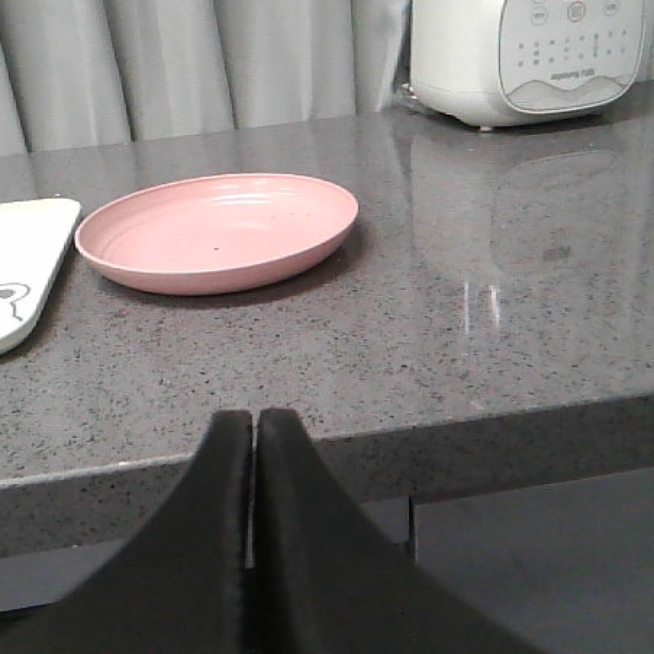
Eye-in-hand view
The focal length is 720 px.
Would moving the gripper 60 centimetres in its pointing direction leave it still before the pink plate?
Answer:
no
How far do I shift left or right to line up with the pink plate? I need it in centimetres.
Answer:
left by 2.5
